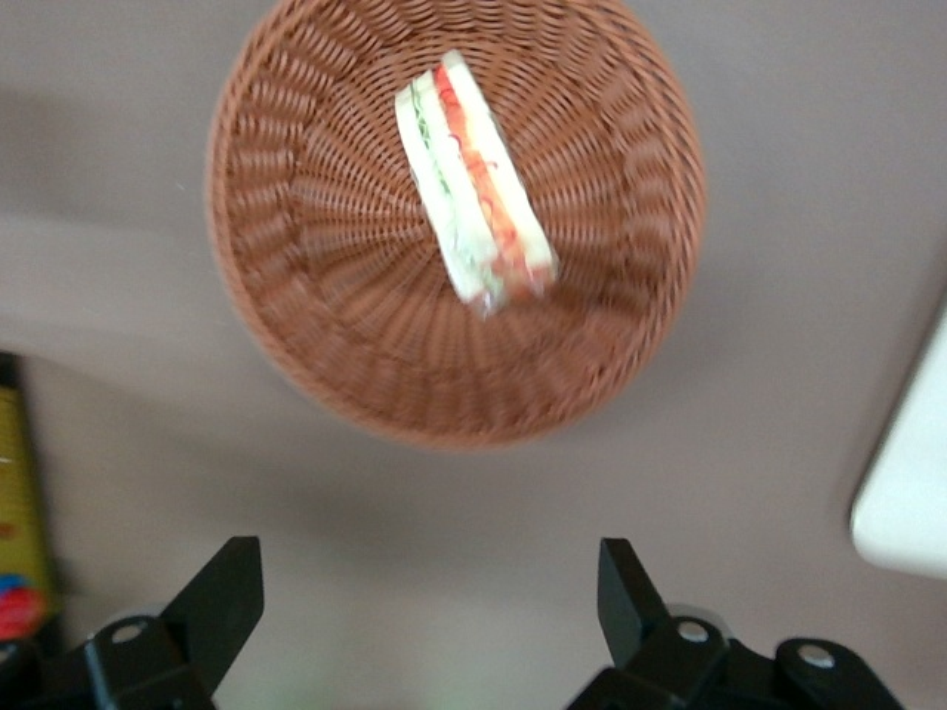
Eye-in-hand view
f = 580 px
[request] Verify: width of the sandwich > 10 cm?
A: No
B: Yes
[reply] A
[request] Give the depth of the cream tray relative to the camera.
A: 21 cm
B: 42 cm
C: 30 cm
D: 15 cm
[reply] B
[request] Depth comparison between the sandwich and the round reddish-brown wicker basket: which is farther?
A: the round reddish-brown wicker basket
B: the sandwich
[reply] A
